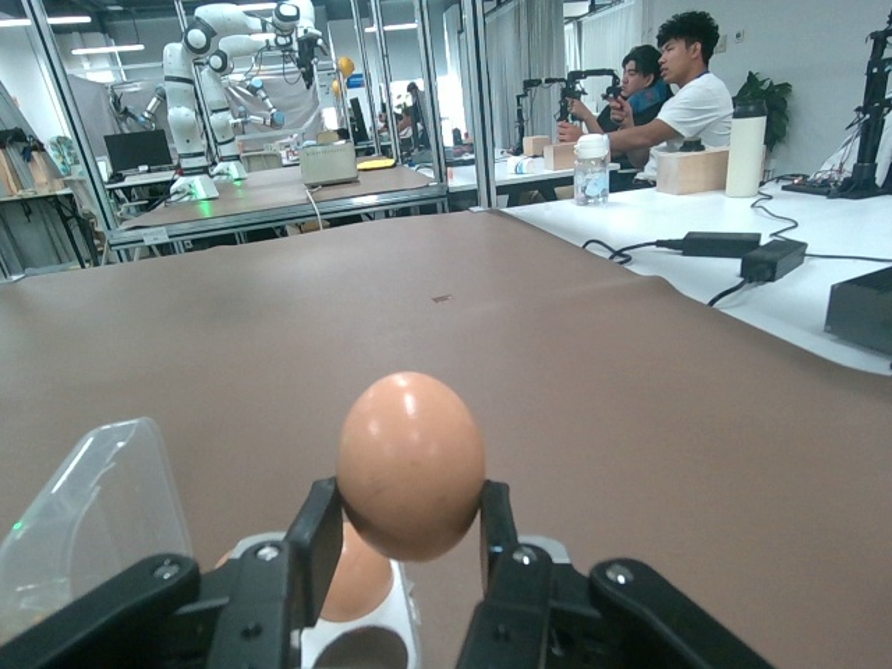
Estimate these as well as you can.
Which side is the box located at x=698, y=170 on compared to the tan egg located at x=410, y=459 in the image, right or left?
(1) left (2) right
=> (2) right
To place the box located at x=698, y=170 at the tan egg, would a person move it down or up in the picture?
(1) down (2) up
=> (1) down
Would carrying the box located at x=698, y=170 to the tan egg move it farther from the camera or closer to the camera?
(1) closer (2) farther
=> (1) closer
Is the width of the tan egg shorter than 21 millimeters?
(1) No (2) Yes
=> (1) No
